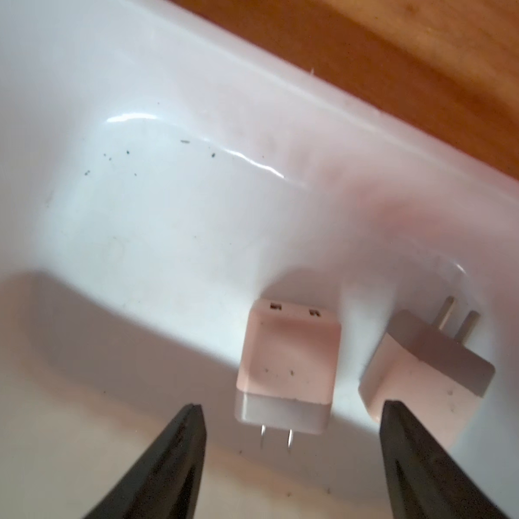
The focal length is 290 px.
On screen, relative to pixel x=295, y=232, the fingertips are lower.
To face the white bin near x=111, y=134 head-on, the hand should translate 8.7cm to the left and 7.3cm up.
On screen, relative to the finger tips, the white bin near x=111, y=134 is higher.
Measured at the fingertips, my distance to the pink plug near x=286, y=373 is 2.6cm.
